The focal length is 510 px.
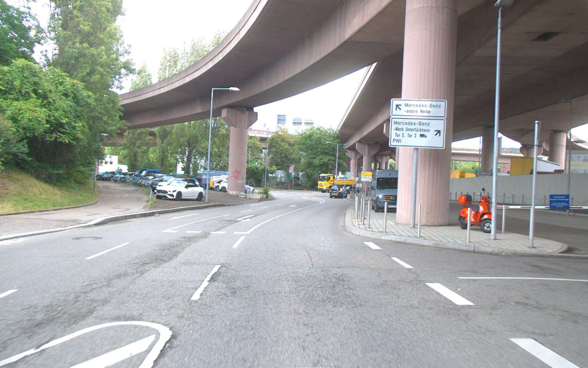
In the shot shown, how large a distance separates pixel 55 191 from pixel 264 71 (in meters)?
25.1

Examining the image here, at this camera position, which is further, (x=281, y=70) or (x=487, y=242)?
(x=281, y=70)

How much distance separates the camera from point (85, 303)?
6642mm

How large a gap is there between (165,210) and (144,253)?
55.1 feet

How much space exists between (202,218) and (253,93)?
1068 inches

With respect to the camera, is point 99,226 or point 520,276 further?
point 99,226

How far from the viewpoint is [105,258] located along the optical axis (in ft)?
35.0

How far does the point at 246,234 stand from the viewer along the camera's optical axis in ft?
54.8

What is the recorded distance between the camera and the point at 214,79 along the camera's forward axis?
53.0m

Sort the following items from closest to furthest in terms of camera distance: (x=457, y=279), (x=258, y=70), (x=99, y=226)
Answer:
(x=457, y=279) → (x=99, y=226) → (x=258, y=70)

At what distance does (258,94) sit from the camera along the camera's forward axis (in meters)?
48.1

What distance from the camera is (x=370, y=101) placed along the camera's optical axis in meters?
68.9

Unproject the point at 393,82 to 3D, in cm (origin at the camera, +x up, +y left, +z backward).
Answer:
(1029, -1061, -5443)

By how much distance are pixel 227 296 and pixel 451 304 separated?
308cm

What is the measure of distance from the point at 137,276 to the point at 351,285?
3.58 meters

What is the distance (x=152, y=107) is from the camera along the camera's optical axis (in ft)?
244

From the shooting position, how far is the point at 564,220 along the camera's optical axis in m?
25.5

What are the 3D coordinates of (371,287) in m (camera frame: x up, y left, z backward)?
(-1.53, -1.22, -7.97)

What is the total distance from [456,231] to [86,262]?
38.9ft

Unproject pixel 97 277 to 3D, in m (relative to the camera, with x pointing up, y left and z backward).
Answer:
(-1.49, 3.32, -8.64)

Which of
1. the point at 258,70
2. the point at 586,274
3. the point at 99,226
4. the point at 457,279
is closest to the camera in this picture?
the point at 457,279

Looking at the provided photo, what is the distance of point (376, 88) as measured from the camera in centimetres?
5890

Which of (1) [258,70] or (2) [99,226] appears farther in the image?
(1) [258,70]
